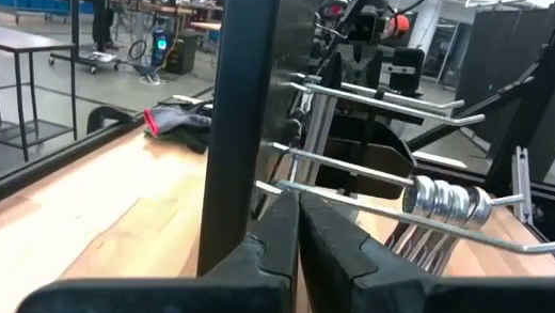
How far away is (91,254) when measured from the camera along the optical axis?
1.112 feet

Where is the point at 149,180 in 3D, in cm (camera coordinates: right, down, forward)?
(-18.3, 3.3, 49.0)

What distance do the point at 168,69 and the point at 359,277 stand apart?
494.2 centimetres

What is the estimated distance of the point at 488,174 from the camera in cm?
71.7

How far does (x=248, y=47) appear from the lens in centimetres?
12.2

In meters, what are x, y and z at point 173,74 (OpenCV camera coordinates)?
(-1.433, -1.129, 4.660)

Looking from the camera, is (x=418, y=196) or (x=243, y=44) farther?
(x=418, y=196)

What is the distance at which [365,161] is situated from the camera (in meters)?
0.344

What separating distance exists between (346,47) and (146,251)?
365mm

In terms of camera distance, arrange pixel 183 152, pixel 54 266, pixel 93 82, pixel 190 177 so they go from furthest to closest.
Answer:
pixel 93 82 → pixel 183 152 → pixel 190 177 → pixel 54 266

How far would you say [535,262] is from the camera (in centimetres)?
50.3

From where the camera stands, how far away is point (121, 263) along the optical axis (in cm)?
33.8

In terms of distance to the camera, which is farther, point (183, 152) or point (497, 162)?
point (497, 162)

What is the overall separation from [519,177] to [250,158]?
70.5 centimetres

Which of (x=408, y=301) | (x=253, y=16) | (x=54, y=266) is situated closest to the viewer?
(x=408, y=301)

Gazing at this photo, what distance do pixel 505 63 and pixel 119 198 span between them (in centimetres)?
449.4

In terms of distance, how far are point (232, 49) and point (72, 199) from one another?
381mm

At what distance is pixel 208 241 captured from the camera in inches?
5.81

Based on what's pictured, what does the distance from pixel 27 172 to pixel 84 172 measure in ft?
0.226

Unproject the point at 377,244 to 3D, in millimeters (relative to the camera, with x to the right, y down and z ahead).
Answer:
(21, 18, 73)

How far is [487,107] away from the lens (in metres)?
0.677

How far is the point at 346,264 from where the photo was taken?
0.064 m
